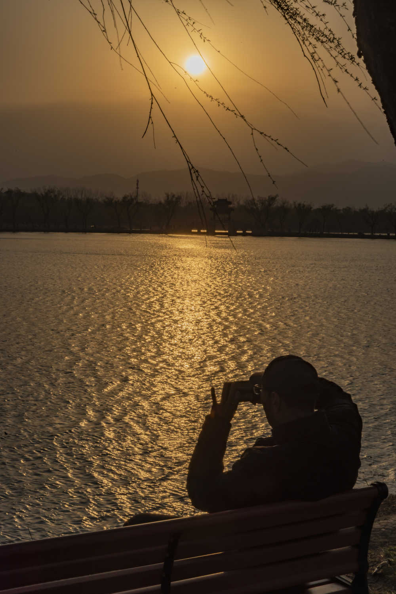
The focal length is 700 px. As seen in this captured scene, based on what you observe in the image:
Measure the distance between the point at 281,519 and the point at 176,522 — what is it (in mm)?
375

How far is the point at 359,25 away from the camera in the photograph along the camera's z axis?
3066 millimetres

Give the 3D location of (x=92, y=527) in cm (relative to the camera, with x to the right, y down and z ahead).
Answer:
(-62, 136, 411)

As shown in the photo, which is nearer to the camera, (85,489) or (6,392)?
(85,489)

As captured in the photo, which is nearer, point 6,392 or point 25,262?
point 6,392

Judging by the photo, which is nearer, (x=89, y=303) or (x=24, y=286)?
(x=89, y=303)

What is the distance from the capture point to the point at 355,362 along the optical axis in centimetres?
889

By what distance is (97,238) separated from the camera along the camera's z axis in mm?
69875

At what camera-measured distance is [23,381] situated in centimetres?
775

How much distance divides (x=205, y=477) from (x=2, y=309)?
12.2 metres

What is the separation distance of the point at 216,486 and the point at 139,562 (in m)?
0.37

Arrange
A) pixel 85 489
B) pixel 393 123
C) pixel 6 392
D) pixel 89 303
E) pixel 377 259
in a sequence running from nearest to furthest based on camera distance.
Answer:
1. pixel 393 123
2. pixel 85 489
3. pixel 6 392
4. pixel 89 303
5. pixel 377 259

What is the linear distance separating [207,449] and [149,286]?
17.4 meters

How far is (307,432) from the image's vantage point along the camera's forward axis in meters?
2.18

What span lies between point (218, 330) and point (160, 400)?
15.9 ft

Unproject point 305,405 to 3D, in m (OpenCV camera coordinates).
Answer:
(0.34, 0.34, 2.20)

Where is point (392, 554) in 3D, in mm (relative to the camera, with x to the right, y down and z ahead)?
(1016, 1347, 3648)

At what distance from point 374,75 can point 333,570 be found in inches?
79.9

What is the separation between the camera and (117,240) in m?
61.7

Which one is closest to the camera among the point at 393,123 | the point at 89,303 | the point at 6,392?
the point at 393,123

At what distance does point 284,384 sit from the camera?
7.22 ft

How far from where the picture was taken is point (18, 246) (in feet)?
149

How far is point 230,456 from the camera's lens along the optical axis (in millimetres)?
5402
